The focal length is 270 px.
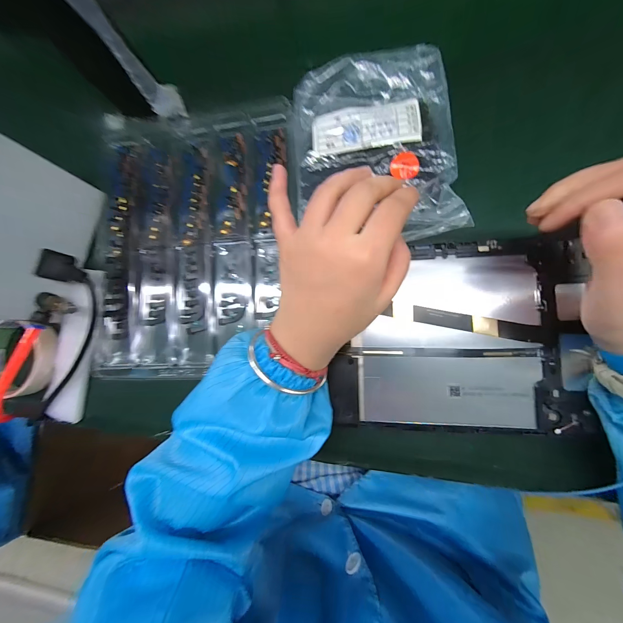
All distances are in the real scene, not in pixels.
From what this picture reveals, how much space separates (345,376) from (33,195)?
1.103 feet

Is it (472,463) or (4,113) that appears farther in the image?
(4,113)

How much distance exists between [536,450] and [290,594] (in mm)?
236

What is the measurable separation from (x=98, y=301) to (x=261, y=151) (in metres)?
0.229

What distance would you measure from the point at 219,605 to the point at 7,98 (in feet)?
3.319

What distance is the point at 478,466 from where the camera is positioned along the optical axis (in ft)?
0.732

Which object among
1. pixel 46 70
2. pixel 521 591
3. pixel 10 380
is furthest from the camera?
pixel 46 70

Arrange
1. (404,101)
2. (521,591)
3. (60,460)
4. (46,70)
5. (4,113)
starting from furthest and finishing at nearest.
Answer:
(46,70)
(4,113)
(60,460)
(521,591)
(404,101)

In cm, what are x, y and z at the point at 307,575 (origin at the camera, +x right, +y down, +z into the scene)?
(-0.4, 25.2, 25.9)

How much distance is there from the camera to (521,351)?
205 millimetres

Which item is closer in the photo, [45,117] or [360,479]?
[360,479]

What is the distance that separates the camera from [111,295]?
0.297 metres

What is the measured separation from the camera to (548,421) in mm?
199

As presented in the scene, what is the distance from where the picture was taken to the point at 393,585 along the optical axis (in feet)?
0.796

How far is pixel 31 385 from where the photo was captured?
291 millimetres

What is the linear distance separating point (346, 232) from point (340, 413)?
0.144 m

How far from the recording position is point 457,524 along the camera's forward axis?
13.63 inches

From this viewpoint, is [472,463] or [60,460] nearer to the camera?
[472,463]

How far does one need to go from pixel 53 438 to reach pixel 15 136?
2.286 ft

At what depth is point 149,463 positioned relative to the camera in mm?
223

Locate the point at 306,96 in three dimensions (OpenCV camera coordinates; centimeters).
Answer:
(-0.5, -20.8, 26.3)

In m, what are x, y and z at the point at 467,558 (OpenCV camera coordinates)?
(0.186, 0.296, 0.325)

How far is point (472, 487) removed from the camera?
1.228 feet
